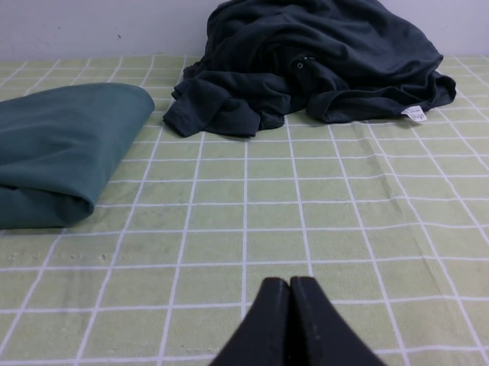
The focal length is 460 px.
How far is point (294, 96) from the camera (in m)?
0.519
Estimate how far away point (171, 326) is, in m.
0.279
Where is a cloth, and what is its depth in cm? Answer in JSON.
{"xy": [329, 56], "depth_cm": 48.9}
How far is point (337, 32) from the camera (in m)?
0.515
